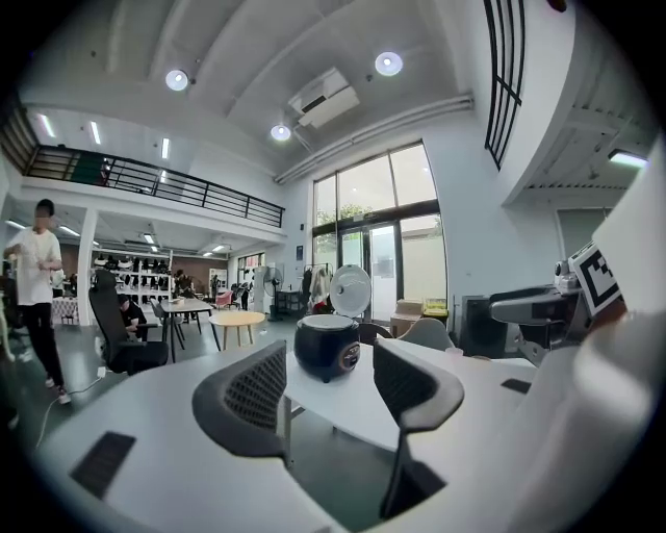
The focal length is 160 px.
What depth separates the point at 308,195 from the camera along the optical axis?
602.2 centimetres

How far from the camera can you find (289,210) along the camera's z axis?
657.0 cm

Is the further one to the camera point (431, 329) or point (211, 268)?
point (211, 268)

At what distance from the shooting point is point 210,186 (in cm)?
438.9

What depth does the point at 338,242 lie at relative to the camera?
17.074ft

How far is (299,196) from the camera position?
6.30 meters

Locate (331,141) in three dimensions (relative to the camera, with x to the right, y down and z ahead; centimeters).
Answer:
(-7.3, -444.6, 488.5)

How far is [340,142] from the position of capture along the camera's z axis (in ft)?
14.68

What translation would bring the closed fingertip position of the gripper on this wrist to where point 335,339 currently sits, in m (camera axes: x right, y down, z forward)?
(0.000, 0.227, 0.441)

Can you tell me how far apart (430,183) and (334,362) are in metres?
4.71

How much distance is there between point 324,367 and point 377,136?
229.77 inches

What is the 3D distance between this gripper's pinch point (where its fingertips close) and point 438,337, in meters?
1.61

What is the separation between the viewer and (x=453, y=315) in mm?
2744

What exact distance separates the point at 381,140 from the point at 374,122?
2.015 feet

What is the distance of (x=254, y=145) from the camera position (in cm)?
520.2

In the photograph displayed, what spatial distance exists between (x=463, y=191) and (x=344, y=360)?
4213mm

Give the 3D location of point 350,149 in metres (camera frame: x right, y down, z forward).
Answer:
(0.576, -3.968, 4.769)

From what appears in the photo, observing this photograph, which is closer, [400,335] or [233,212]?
[400,335]

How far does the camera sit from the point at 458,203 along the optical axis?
2.91m

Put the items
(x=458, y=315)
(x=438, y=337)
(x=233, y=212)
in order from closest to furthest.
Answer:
(x=438, y=337) < (x=458, y=315) < (x=233, y=212)

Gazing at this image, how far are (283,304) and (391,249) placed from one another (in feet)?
14.32

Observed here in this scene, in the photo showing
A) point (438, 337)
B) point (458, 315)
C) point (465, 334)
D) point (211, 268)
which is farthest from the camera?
point (211, 268)

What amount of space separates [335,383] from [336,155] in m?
6.35

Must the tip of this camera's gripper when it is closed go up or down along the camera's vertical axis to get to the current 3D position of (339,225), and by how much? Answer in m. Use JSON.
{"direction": "up", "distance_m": 1.361}

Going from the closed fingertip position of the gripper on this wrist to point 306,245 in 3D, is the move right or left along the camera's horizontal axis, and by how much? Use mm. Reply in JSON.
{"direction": "left", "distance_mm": 998}

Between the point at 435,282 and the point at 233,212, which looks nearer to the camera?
the point at 435,282

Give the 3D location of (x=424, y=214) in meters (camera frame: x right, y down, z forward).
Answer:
(2.315, -1.257, 3.643)
